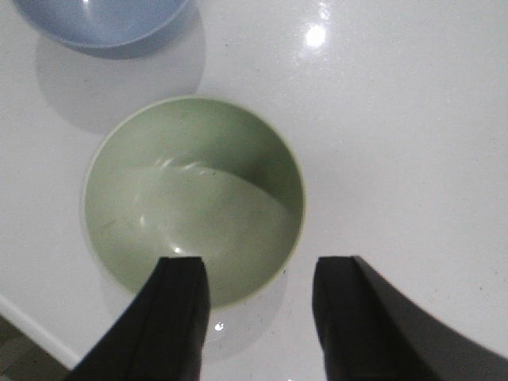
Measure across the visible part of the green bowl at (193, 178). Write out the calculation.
Physical size ≈ 13.1 cm
Edge pixels: (87, 179), (301, 219)
Apparent size = √((301 - 87)² + (219 - 179)²) = 218 px
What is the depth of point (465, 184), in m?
0.290
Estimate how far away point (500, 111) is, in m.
0.300
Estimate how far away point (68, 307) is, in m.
0.282
